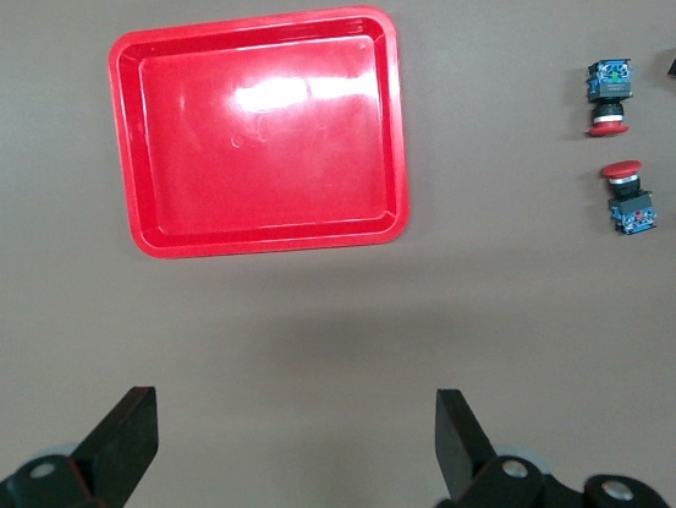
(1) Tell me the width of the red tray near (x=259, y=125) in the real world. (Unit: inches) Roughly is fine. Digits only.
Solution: 13
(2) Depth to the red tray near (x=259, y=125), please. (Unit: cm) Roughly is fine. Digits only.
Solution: 57
